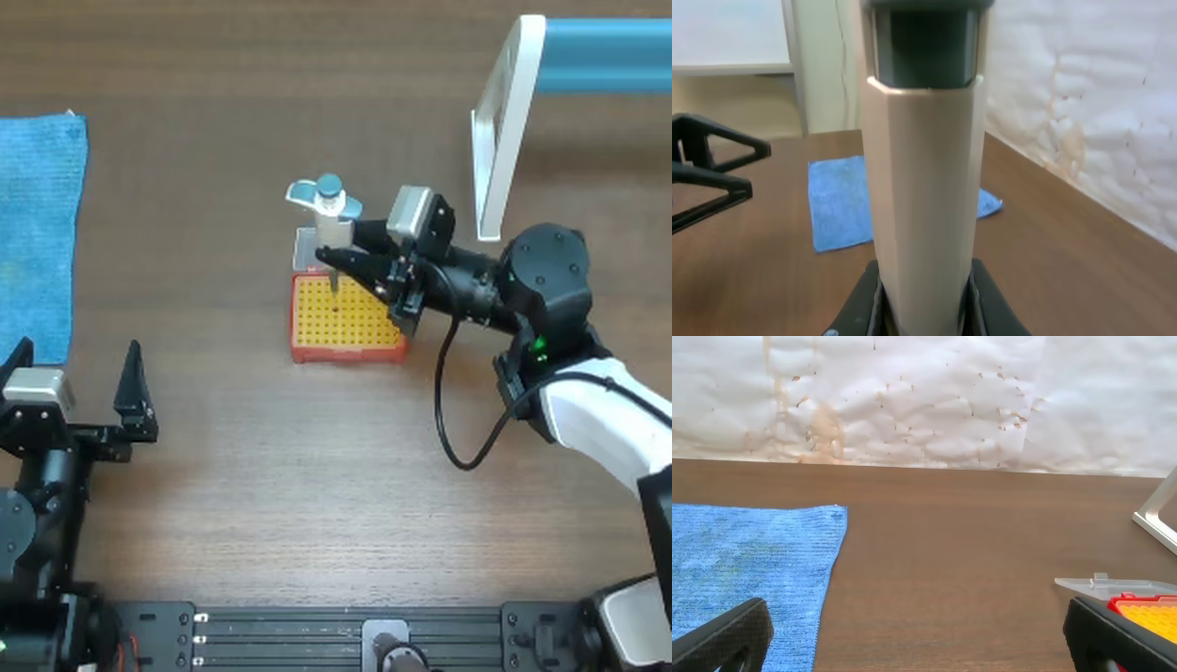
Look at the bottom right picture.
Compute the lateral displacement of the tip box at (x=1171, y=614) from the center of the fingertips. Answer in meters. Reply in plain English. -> With respect to the gripper tips, the lateral displacement of the tip box at (x=1171, y=614) is 0.222m to the right.
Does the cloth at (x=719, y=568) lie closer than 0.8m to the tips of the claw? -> Yes.
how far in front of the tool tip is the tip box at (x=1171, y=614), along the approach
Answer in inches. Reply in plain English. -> Moving straight along its axis, the tool tip reaches the level of the tip box at (x=1171, y=614) after 5.5in.
